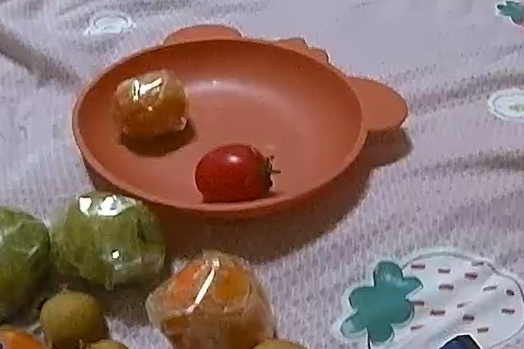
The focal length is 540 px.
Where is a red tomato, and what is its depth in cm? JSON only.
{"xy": [233, 174], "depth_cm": 22.9}
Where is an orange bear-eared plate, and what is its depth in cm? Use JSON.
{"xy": [276, 99], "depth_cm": 29.5}
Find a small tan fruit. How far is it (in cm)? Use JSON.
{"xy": [73, 317], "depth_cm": 20.3}
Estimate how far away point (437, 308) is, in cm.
19.4
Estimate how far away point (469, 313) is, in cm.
19.0
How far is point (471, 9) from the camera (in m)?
0.362
